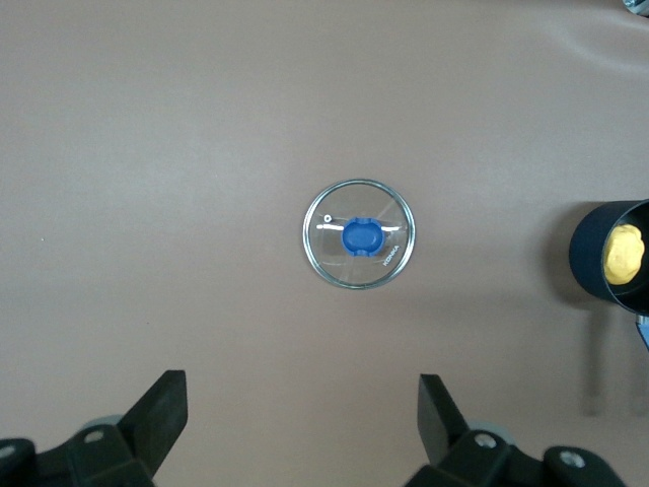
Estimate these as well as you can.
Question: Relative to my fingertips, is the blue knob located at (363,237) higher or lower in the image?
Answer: higher

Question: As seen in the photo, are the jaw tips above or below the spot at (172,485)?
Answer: above

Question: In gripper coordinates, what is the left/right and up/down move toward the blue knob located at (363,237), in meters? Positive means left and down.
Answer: [-0.060, -0.041]

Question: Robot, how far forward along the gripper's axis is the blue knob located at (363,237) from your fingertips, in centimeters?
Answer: 40.1

